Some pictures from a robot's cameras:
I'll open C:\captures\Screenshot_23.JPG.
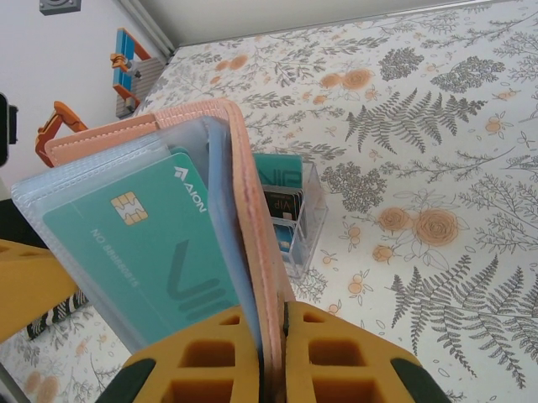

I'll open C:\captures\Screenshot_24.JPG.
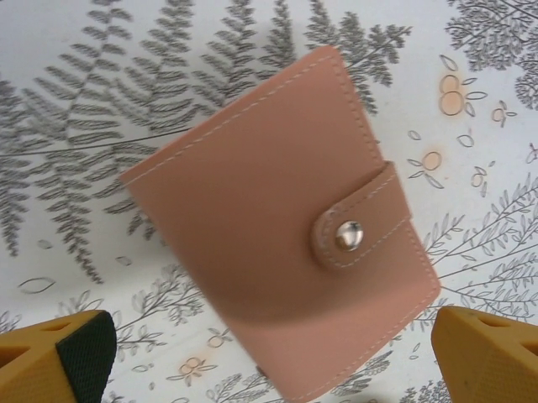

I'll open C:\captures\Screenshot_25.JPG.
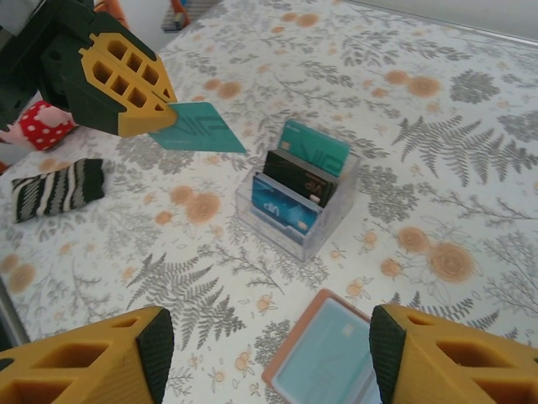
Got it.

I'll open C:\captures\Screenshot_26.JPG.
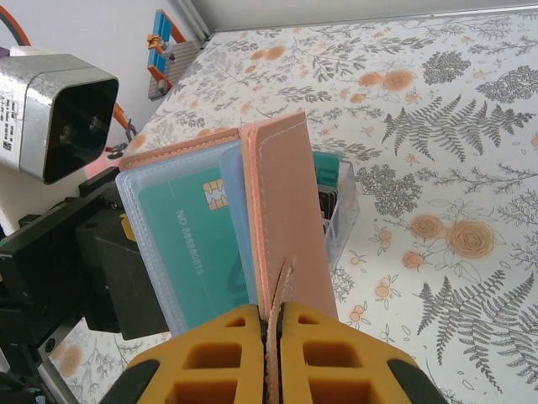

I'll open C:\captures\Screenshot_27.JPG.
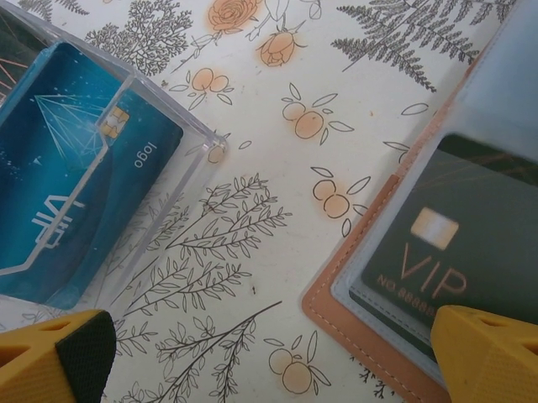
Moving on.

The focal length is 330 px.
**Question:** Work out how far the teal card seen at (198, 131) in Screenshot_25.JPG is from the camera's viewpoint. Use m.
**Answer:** 0.237 metres

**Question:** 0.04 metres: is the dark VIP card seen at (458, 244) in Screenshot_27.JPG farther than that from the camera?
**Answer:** yes

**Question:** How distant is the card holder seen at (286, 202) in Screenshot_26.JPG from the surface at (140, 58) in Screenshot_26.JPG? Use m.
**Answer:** 0.789 metres

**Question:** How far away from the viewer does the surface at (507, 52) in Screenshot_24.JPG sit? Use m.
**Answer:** 0.134 metres

